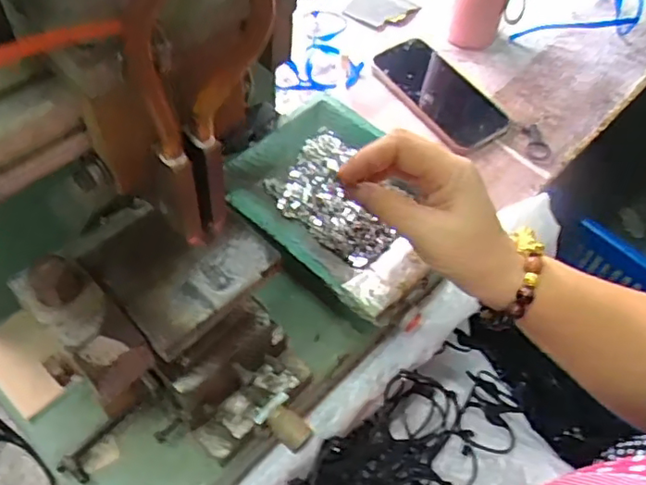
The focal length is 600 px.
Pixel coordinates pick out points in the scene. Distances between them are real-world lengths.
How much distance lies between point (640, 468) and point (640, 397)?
0.115 m

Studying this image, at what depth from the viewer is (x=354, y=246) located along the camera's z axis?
18.24 inches

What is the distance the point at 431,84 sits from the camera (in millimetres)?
657

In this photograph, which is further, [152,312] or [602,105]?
[602,105]

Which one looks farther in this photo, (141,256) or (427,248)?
(427,248)

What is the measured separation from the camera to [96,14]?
18.3cm

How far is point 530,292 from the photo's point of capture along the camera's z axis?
0.371 metres

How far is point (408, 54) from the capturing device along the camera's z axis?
2.209ft

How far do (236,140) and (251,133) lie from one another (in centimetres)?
1.3

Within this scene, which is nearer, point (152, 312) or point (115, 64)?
point (115, 64)

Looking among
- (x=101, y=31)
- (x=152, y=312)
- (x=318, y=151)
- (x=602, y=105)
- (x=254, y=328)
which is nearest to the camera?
(x=101, y=31)

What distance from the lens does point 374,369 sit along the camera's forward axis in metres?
0.473

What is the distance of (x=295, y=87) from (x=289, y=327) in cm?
29.3

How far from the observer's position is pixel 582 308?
38.4 cm

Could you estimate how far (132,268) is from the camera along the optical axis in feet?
0.985

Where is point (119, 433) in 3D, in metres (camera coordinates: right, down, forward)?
(-0.133, 0.125, 0.391)

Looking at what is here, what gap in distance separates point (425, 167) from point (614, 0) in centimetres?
54.0

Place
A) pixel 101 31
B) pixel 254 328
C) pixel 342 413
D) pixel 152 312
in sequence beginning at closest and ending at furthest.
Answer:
pixel 101 31, pixel 152 312, pixel 254 328, pixel 342 413

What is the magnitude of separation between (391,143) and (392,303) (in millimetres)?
121

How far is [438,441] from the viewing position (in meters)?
0.536

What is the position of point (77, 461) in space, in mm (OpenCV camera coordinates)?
(-156, 139, 378)

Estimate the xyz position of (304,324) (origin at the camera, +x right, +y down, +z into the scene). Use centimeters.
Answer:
(-1.4, 6.2, 45.0)

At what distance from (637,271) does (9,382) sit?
0.969 m
